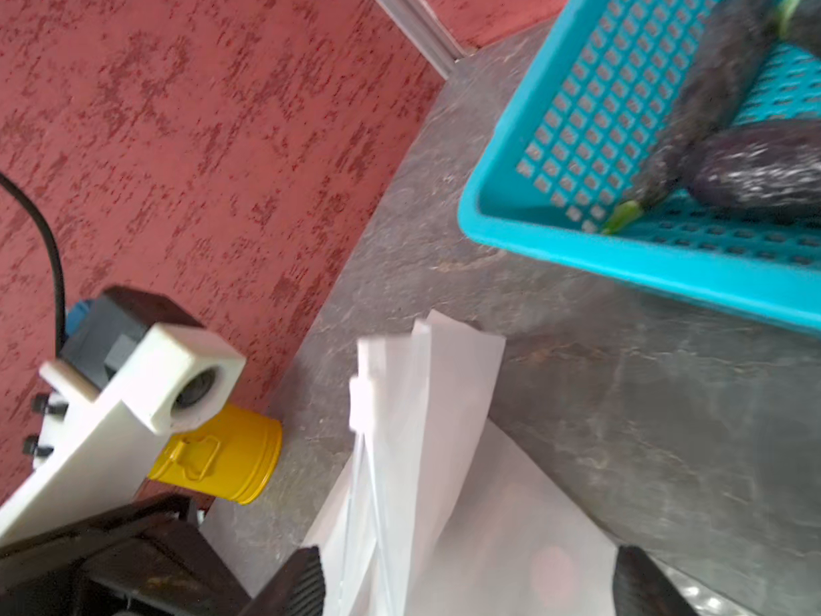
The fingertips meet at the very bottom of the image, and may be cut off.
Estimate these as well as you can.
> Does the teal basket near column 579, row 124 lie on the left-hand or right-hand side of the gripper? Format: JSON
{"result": "right"}
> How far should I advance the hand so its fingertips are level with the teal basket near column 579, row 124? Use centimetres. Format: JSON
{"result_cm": 22.4}
